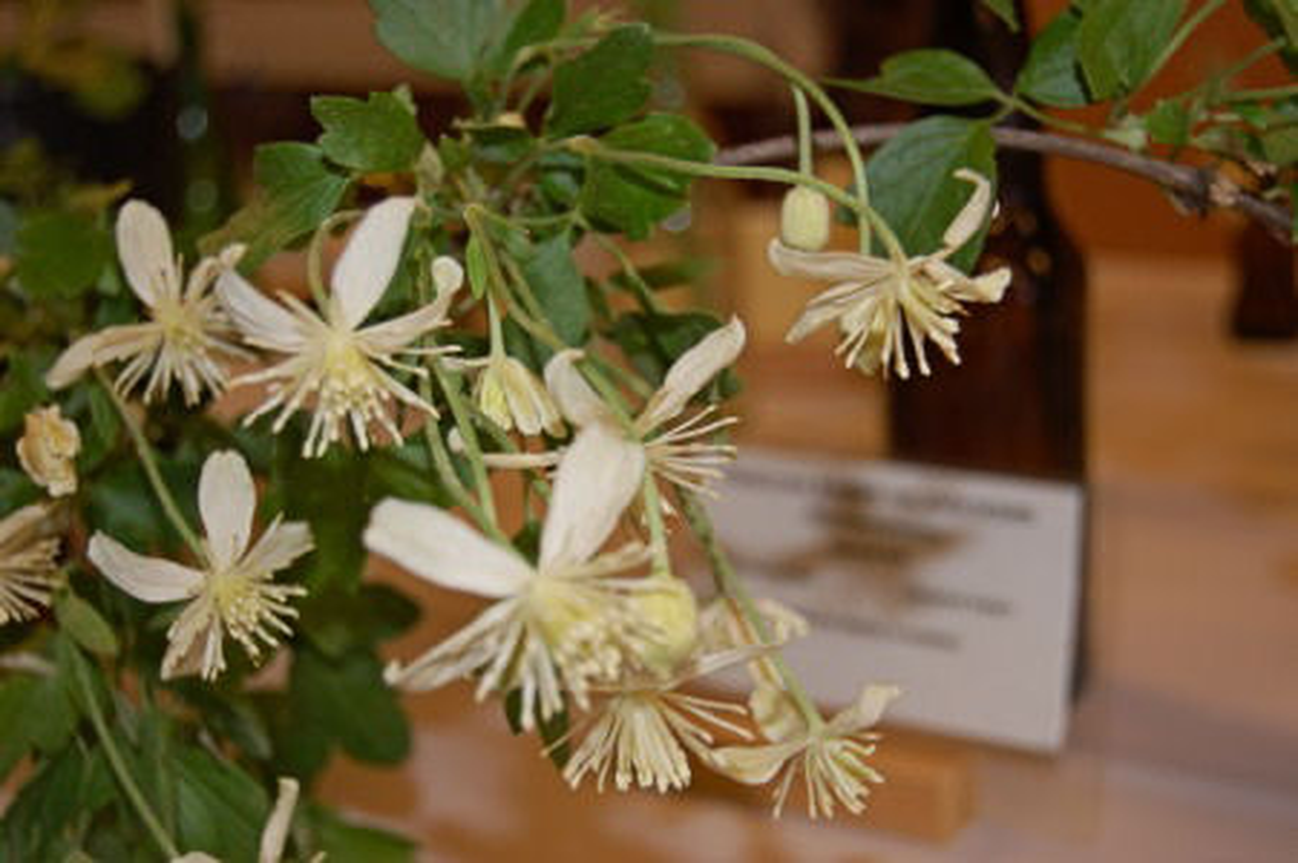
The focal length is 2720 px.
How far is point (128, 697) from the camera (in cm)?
58.2
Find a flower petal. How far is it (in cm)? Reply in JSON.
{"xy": [444, 550], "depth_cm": 41.4}
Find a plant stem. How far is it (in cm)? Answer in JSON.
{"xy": [746, 605], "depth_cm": 48.8}
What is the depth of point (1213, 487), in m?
0.957
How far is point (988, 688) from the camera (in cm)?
75.8
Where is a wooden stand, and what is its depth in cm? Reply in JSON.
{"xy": [905, 792], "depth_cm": 73.9}
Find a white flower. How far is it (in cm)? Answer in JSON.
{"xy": [528, 596], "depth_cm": 42.0}
